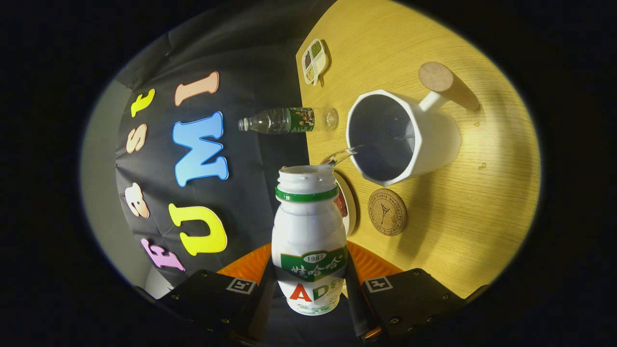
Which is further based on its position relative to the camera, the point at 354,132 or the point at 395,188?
the point at 395,188

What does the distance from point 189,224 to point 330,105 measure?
0.836m

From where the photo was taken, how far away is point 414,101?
80mm

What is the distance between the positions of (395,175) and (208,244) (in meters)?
0.840

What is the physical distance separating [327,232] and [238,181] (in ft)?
2.045

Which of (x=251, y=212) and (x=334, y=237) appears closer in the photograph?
(x=334, y=237)

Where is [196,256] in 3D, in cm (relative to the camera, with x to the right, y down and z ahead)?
(-62.3, 47.0, 57.5)

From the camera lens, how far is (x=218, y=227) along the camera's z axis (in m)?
0.605

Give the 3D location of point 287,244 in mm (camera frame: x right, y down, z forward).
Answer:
(-17, 48, 94)

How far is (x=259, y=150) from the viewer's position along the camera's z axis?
635 millimetres

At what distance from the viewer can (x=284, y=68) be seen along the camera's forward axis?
610mm

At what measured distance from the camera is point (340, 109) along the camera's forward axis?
330 millimetres

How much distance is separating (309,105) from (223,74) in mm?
550

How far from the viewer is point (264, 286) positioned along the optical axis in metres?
0.072

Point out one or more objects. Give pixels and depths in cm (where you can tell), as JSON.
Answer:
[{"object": "coaster", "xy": [387, 211], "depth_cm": 24.1}, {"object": "cup", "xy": [424, 140], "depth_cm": 7.5}, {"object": "plastic bottle", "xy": [287, 120], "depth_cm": 30.0}, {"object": "table", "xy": [482, 217]}]

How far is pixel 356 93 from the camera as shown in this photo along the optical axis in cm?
26.0

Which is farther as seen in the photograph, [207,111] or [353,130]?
[207,111]

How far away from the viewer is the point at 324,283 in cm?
9.4
